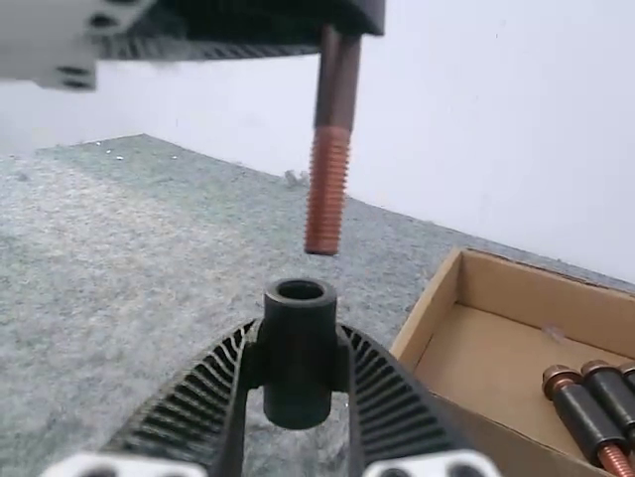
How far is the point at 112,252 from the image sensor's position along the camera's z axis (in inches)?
13.31

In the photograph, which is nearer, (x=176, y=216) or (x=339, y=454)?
(x=339, y=454)

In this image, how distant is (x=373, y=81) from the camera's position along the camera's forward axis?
45.5 cm

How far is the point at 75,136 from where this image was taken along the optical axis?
0.761 metres

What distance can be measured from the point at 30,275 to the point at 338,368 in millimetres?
272

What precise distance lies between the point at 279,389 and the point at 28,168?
0.498 m

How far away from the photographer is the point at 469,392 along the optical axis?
0.239 metres

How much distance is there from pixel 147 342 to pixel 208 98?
0.408m

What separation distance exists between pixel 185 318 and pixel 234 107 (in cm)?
35.9

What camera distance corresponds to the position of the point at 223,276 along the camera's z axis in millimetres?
321

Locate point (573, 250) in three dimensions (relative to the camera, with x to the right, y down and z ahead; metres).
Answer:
(0.219, 0.010, 0.398)

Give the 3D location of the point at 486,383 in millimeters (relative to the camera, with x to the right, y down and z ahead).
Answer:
(87, 79, 245)

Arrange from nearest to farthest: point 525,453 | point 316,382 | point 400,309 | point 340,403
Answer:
point 316,382, point 525,453, point 340,403, point 400,309

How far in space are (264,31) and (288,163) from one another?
0.464m

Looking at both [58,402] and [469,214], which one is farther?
[469,214]

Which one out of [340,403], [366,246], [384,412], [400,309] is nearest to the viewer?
[384,412]

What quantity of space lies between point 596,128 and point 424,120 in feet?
0.482

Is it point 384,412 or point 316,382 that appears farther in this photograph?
point 316,382

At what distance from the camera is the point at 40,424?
194 millimetres

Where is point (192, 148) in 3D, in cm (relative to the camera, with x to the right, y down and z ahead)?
(-18.6, -12.5, 61.9)

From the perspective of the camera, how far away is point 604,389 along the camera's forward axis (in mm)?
224

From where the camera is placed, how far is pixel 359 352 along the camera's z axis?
0.357ft

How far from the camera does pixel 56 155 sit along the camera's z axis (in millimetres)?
536
